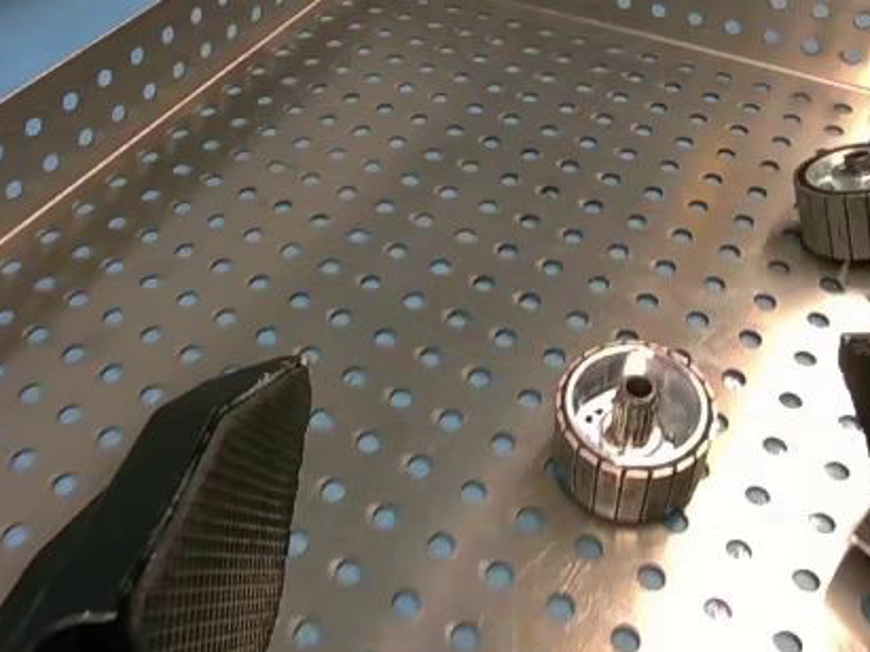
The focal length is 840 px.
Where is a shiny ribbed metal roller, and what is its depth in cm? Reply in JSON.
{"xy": [864, 206], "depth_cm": 23.4}
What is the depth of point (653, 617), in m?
0.177
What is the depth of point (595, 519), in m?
0.191
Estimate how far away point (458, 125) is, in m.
0.285
